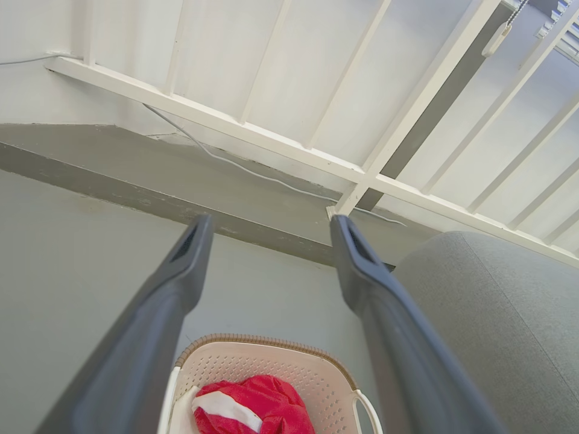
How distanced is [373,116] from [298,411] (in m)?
0.886

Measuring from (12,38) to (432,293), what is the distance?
102.2cm

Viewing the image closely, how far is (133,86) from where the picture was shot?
65.5 centimetres

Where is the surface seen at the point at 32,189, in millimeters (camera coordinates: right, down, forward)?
(-600, -63, 618)

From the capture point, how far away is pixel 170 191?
2.352 feet

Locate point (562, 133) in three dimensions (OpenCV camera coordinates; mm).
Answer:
(971, -298, 1083)

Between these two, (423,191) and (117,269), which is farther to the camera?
(423,191)

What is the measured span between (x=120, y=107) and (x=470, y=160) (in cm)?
121.4

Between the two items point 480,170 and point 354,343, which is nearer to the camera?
point 354,343

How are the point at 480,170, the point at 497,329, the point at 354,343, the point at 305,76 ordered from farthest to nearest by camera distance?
the point at 480,170
the point at 305,76
the point at 354,343
the point at 497,329

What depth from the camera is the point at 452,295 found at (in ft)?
1.955

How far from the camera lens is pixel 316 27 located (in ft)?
2.717

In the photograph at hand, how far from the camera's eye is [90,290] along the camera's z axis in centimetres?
52.6

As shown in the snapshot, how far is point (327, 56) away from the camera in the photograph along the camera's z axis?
87.9 centimetres

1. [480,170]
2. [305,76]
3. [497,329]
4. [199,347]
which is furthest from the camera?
[480,170]

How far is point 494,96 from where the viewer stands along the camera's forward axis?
98.7 centimetres

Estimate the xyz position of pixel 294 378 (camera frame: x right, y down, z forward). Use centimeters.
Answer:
(0.8, 27.7, 51.2)

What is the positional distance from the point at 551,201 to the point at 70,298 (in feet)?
4.470

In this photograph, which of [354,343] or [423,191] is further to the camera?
[423,191]

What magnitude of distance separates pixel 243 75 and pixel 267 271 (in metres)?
0.608

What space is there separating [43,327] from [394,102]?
3.552 ft

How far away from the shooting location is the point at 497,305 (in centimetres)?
52.9

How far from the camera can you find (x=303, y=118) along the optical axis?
996mm
